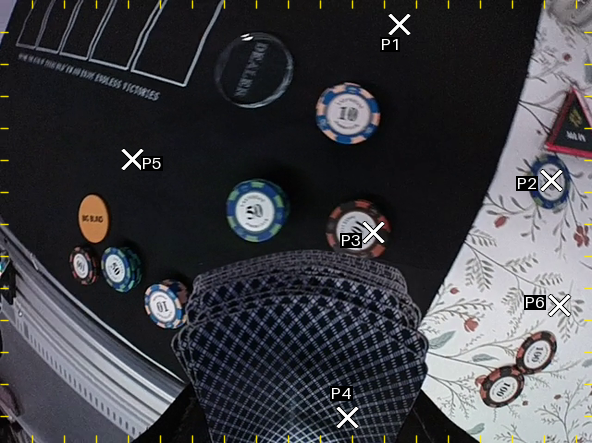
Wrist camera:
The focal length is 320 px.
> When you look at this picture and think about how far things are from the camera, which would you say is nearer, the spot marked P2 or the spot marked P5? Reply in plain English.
I'd say the spot marked P2.
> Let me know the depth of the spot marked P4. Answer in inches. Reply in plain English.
I'd estimate 2.5in.
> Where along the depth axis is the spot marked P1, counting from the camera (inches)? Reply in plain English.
The spot marked P1 sits about 7.6in away.
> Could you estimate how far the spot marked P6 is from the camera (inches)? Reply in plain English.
About 7.2in.
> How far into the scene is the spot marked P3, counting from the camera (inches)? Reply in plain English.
Around 7.9in.
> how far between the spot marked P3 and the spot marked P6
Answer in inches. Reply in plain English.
The distance is about 6.7in.
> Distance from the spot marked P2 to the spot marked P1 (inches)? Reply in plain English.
6.3in
